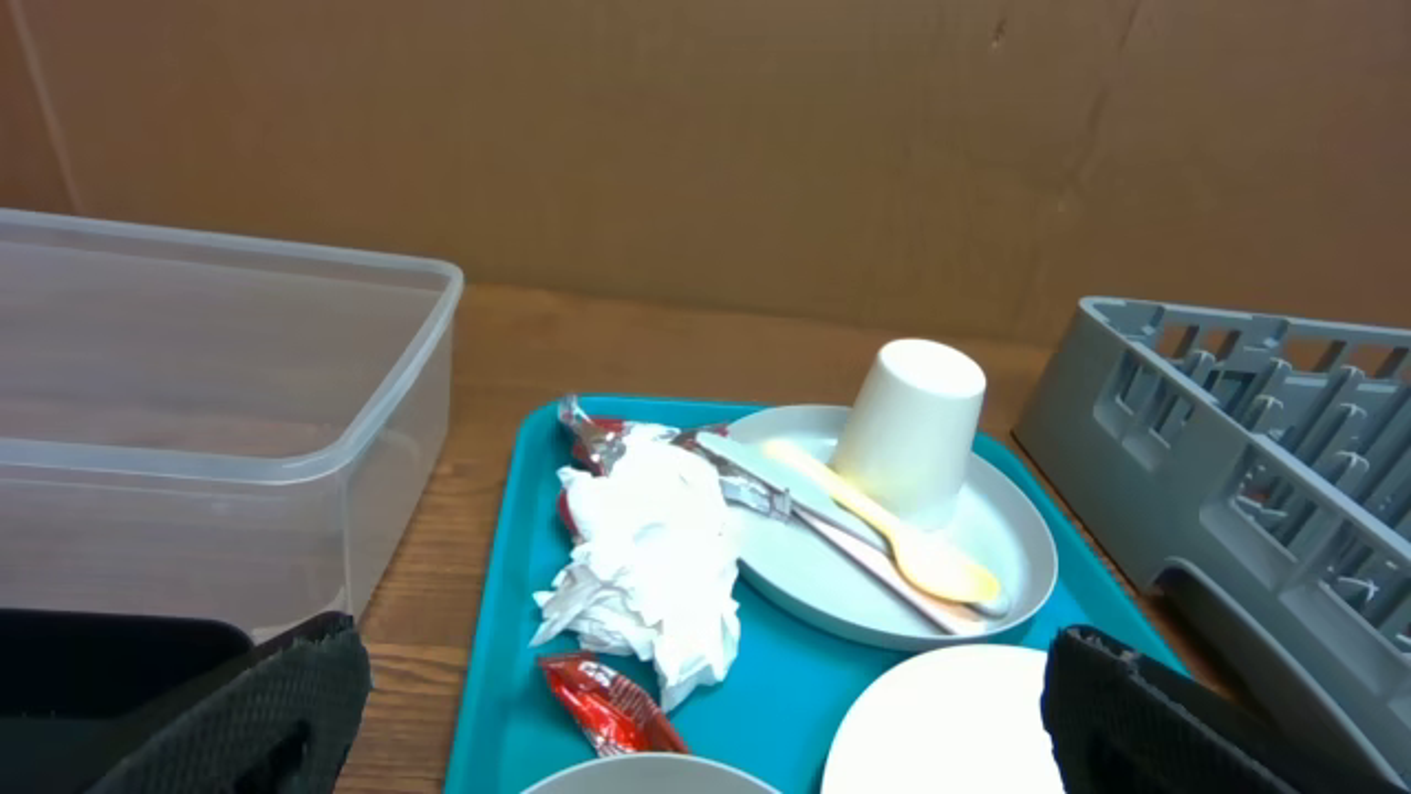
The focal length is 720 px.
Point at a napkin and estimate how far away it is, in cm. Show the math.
Location: (658, 561)
Edges: (571, 552), (733, 581)
Span in pixels = √((733 - 571)² + (581 - 552)²) = 165 px
Physical span ≈ 6.8 cm
Distance from the camera = focal length × physical span / span in pixels = 720 × 6.8 / 165 = 29.7 cm
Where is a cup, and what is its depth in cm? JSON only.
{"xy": [916, 431], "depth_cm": 36.5}
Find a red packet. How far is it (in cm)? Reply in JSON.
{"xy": [607, 704], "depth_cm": 25.8}
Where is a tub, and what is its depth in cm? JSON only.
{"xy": [199, 420], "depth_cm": 39.2}
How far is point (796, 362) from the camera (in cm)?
56.0
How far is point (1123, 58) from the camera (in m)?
0.539
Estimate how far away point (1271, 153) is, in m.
0.585
